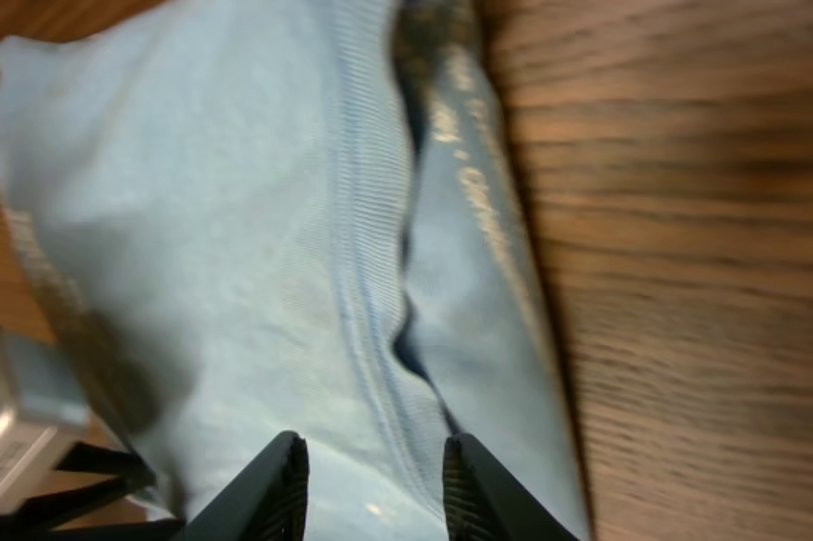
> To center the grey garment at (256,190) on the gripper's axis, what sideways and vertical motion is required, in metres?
0.037 metres to the left and 0.030 metres up
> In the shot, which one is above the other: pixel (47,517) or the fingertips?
the fingertips
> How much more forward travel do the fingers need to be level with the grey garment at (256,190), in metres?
0.084 metres
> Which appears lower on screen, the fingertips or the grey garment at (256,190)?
the fingertips
